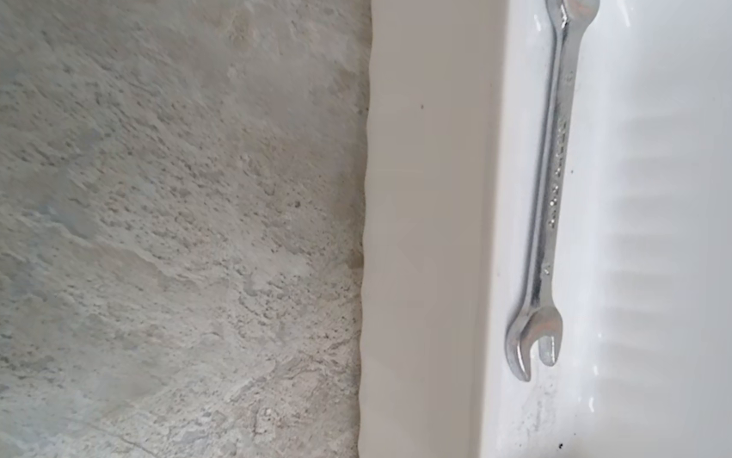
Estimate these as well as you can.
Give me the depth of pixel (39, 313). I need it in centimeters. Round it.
13 cm.

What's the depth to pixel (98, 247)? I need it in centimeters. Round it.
13 cm.

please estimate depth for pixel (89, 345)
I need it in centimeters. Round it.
13 cm.

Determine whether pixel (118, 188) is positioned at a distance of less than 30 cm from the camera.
Yes.

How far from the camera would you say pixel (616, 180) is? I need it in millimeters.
245 mm.

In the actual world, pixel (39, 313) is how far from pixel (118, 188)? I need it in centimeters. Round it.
3 cm.

